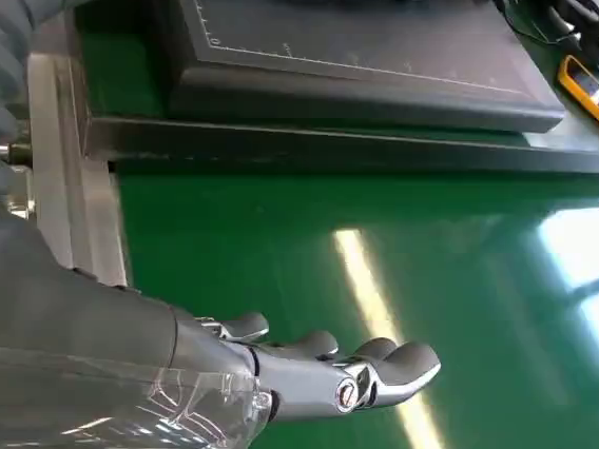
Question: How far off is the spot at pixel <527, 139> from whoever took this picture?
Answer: 44.2 centimetres from the camera.

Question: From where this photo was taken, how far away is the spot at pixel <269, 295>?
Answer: Its depth is about 30.7 centimetres.

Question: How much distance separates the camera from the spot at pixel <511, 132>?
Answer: Around 43.4 centimetres.

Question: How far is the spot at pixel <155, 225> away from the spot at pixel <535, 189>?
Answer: My estimate is 44.5 centimetres.

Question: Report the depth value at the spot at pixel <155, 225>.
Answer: That's 29.5 centimetres.

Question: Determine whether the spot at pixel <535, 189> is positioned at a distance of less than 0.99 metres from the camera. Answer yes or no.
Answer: Yes.

